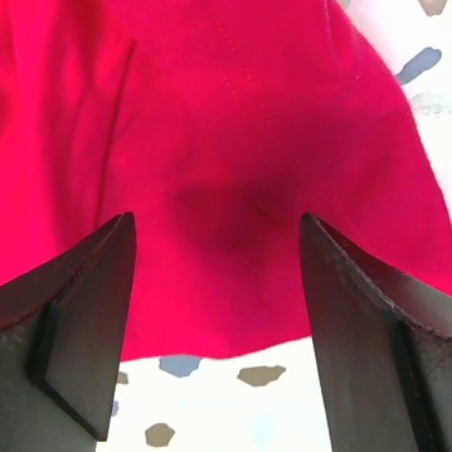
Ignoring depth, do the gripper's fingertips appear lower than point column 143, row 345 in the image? No
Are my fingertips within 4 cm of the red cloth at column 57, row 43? No
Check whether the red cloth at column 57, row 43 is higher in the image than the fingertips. Yes
